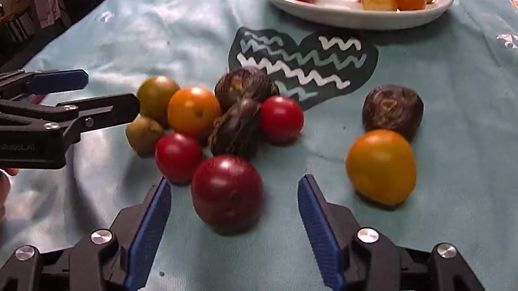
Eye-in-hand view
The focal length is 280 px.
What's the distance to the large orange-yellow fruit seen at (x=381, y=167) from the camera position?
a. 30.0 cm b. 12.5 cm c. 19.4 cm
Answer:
b
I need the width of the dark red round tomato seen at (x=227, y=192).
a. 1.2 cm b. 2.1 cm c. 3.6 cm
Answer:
c
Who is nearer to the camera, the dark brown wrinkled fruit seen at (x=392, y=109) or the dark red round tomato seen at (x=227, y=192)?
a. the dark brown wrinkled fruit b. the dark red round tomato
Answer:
b
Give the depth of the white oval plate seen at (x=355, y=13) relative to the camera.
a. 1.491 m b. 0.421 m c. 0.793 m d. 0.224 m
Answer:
d
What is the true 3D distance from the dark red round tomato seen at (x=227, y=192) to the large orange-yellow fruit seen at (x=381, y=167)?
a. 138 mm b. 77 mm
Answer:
b
